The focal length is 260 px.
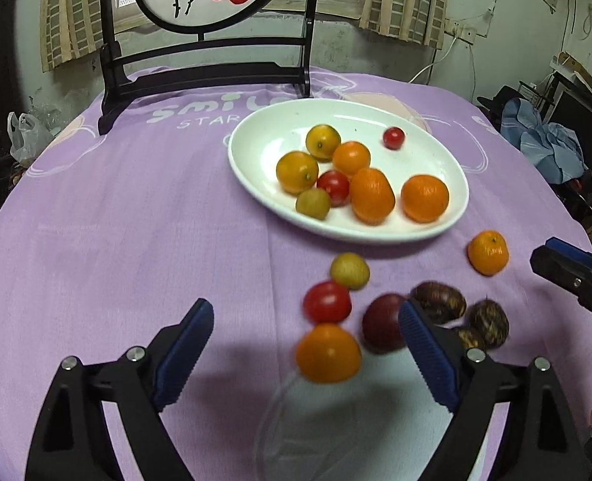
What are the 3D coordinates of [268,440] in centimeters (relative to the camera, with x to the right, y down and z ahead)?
(-1.6, 11.5, 11.8)

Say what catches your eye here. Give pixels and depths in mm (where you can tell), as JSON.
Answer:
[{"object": "small orange kumquat", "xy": [329, 352], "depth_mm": 128}, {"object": "red cherry tomato", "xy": [326, 302], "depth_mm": 152}, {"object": "white oval ceramic plate", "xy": [390, 231]}, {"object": "dark purple plum-like fruit", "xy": [382, 321], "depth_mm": 140}, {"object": "yellow-green round fruit", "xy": [349, 271], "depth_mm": 171}]

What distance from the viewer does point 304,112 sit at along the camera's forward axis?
1.041 feet

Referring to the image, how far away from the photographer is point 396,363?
0.151 metres

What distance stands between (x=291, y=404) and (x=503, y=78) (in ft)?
5.135

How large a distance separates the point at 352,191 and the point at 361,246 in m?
0.045

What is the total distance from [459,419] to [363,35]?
3.695 ft

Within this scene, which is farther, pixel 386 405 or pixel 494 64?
pixel 494 64

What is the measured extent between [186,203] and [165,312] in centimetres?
10.4

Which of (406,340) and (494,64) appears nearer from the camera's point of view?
(406,340)

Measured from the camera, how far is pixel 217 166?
25.4 centimetres

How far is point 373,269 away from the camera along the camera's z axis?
0.197 metres

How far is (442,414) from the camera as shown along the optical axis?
4.96 inches

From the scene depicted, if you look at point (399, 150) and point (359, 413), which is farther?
point (399, 150)

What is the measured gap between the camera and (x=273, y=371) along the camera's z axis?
14.5 cm

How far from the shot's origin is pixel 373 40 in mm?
778

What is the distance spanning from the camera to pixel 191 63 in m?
0.790

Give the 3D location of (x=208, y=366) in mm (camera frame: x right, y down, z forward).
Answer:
(-55, 78, 143)
